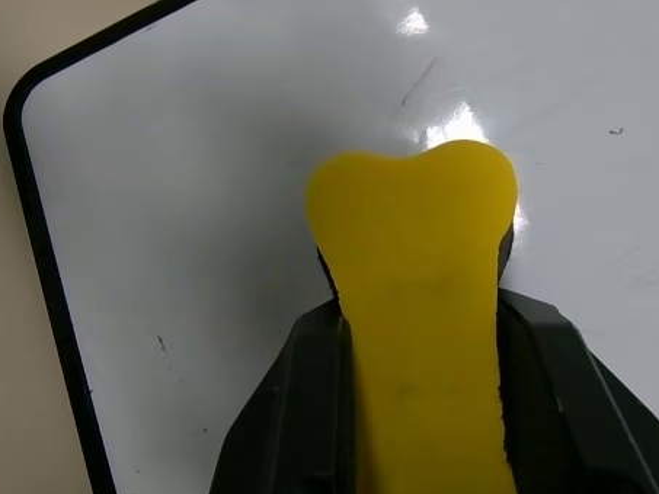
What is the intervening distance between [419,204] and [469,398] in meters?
0.029

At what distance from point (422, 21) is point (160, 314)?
77 mm

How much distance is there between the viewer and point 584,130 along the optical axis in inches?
4.02

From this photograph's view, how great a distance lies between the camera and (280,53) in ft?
0.386

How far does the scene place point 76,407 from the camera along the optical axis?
0.113 m

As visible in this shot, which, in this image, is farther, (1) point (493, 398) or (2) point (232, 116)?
(2) point (232, 116)

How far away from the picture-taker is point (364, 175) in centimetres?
8.6

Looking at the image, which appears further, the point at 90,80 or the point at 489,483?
the point at 90,80

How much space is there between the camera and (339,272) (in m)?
0.084

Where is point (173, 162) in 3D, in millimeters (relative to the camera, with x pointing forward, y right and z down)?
(118, -31, -17)

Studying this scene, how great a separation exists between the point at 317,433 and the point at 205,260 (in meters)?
0.056

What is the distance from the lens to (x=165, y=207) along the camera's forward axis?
0.384 feet

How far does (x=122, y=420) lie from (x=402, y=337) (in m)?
0.061

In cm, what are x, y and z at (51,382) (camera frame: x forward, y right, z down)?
(11.5, -5.5, 2.7)

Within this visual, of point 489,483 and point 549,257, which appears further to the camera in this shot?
point 549,257

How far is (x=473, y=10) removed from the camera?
0.110 metres

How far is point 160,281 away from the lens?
0.375 ft

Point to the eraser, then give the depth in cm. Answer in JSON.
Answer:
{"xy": [418, 353], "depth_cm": 8.1}
